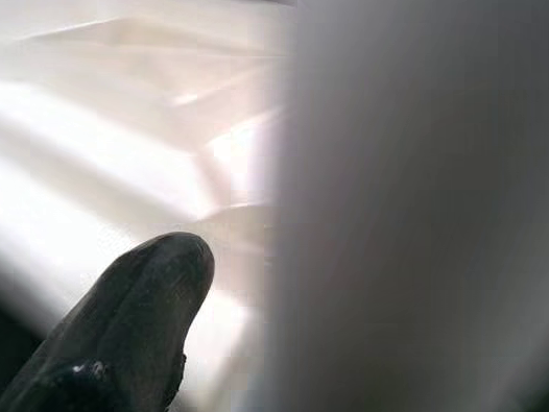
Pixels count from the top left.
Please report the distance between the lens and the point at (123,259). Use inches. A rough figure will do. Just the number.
4
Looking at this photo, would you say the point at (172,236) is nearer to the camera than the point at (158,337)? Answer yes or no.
No
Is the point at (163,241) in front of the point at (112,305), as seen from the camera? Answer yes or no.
No
